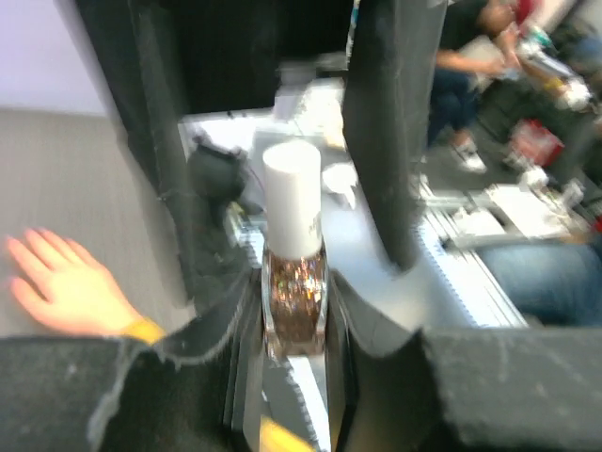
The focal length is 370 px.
Input: Width across the bottle at [295, 264], please. (in centimetres) No need to be exact.
Output: 2
Input: What's the end-to-end length of the white cap at [292, 162]? (in centimetres) No need to be exact.
Output: 3
